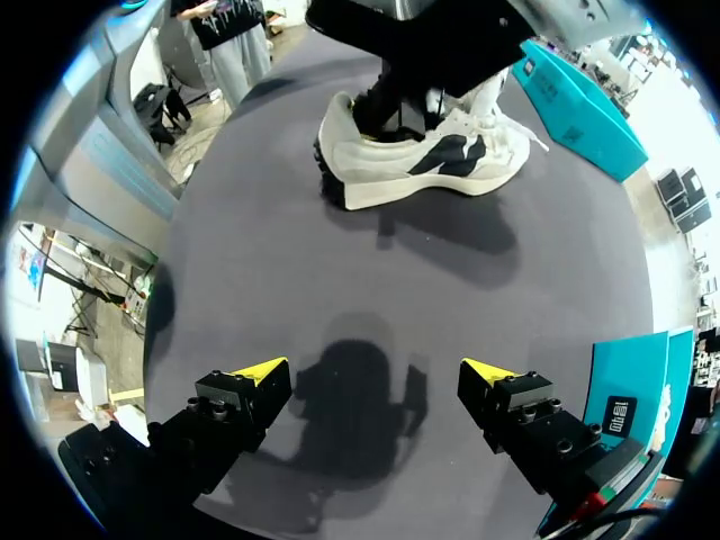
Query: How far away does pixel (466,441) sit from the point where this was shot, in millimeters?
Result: Around 198 millimeters
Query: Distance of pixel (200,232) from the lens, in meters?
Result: Around 0.244 meters
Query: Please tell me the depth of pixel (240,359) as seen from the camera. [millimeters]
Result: Around 210 millimeters
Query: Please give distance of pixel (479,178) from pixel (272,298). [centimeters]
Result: Around 27.0 centimeters
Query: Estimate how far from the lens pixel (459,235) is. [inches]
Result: Around 10.1 inches
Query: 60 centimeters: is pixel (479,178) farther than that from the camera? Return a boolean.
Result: False
